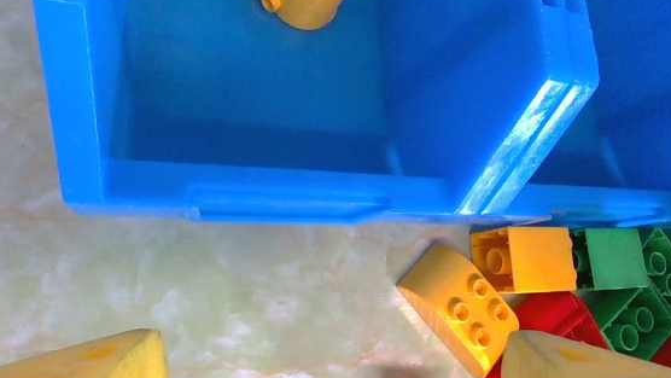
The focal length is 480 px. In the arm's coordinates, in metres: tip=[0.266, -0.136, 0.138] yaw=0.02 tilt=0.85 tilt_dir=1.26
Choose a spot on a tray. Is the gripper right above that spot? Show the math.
Tray: pixel (75, 128)
Going straight down, the gripper lands at: (233, 316)
Error right in the image: about -0.060 m
Error up in the image: about 0.048 m
Image right, in the arm's axes = (cos(yaw), sin(yaw)) = (cos(0.02), sin(0.02)) = (1.000, 0.020)
Image up, in the arm's axes = (-sin(yaw), cos(yaw)) = (-0.020, 1.000)
Move = error right * image right + error up * image up = -0.060 * (1.000, 0.020) + 0.048 * (-0.020, 1.000) = (-0.061, 0.047) m
Goal = tip + move = (0.266, -0.136) + (-0.061, 0.047) = (0.205, -0.089) m
Distance to move = sqrt((-0.061)^2 + 0.047^2) = 0.077 m
Lined up (within 0.02 m)? 0.077 >= 0.02, so no
